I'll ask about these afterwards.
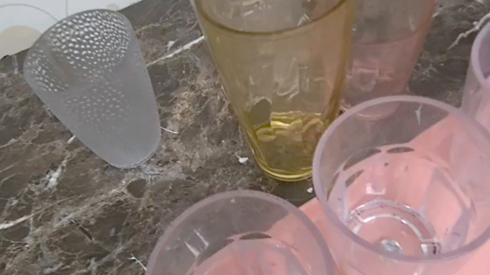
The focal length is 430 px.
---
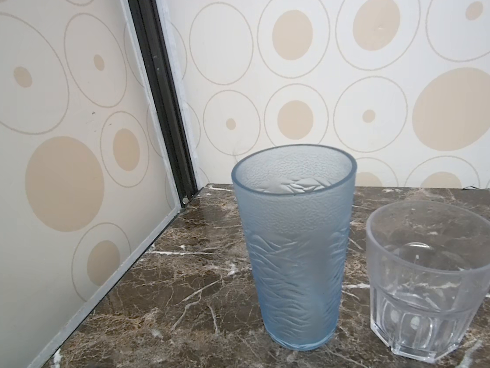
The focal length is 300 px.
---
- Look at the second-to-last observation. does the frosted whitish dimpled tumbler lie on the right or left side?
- left
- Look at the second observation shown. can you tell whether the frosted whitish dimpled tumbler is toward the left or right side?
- right
